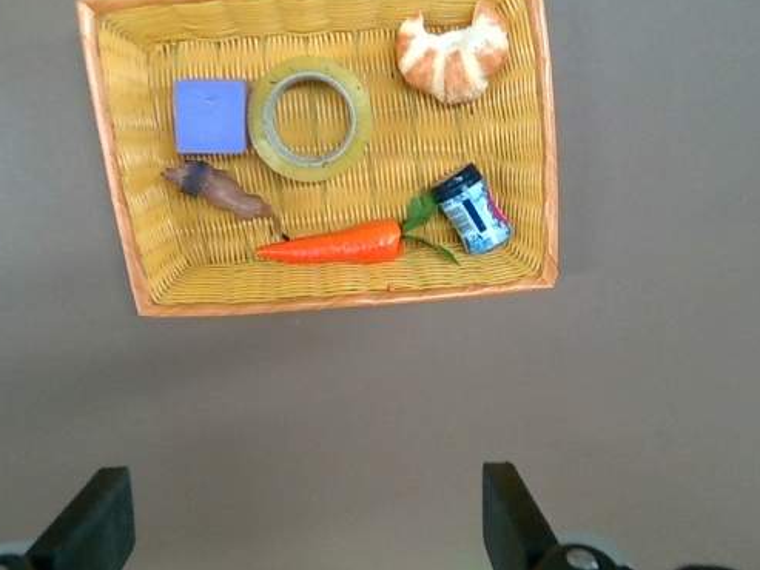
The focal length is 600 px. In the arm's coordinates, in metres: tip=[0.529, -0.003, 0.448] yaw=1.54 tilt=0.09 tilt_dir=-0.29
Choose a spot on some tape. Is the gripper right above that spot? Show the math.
Tape: at (289, 73)
Spot straight below the gripper: (342, 230)
Error right in the picture ≈ -0.046 m
Error up in the picture ≈ 0.148 m
Picture right, in the arm's axes = (cos(yaw), sin(yaw)) = (cos(1.54), sin(1.54)) = (0.031, 1.000)
Picture up, in the arm's axes = (-sin(yaw), cos(yaw)) = (-1.000, 0.031)
Move = error right × picture right + error up × picture up = -0.046 × (0.031, 1.000) + 0.148 × (-1.000, 0.031) = (-0.149, -0.041) m
New position = tip + move = (0.529, -0.003) + (-0.149, -0.041) = (0.380, -0.044) m
Distance to move = √((-0.149)² + (-0.041)²) = 0.155 m
Lined up (within 0.02 m)? 0.155 ≥ 0.02, so no
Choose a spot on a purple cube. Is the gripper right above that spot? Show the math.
Purple cube: at (210, 107)
Spot straight below the gripper: (342, 230)
Error right in the picture ≈ -0.112 m
Error up in the picture ≈ 0.118 m
Picture right, in the arm's axes = (cos(yaw), sin(yaw)) = (cos(1.54), sin(1.54)) = (0.031, 1.000)
Picture up, in the arm's axes = (-sin(yaw), cos(yaw)) = (-1.000, 0.031)
Move = error right × picture right + error up × picture up = -0.112 × (0.031, 1.000) + 0.118 × (-1.000, 0.031) = (-0.121, -0.108) m
New position = tip + move = (0.529, -0.003) + (-0.121, -0.108) = (0.408, -0.111) m
Distance to move = √((-0.121)² + (-0.108)²) = 0.162 m
Lined up (within 0.02 m)? 0.162 ≥ 0.02, so no
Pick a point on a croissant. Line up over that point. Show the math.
Croissant: at (449, 65)
Spot straight below the gripper: (342, 230)
Error right in the picture ≈ 0.096 m
Error up in the picture ≈ 0.150 m
Picture right, in the arm's axes = (cos(yaw), sin(yaw)) = (cos(1.54), sin(1.54)) = (0.031, 1.000)
Picture up, in the arm's axes = (-sin(yaw), cos(yaw)) = (-1.000, 0.031)
Move = error right × picture right + error up × picture up = 0.096 × (0.031, 1.000) + 0.150 × (-1.000, 0.031) = (-0.147, 0.101) m
New position = tip + move = (0.529, -0.003) + (-0.147, 0.101) = (0.382, 0.098) m
Distance to move = √((-0.147)² + 0.101²) = 0.178 m
Lined up to begin with (within 0.02 m)? 0.178 ≥ 0.02, so no
